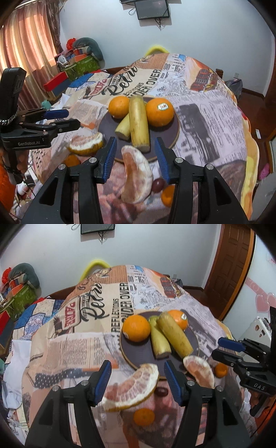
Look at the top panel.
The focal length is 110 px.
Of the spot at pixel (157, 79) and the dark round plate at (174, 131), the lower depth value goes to the dark round plate at (174, 131).
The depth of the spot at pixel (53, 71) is 128.6 cm.
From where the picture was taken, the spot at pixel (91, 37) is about 129.7 cm away.
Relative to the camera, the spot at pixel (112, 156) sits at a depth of 9.1 cm.
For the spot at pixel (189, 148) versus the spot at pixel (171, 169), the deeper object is the spot at pixel (189, 148).
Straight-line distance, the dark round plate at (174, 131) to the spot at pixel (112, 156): 15.9 cm.
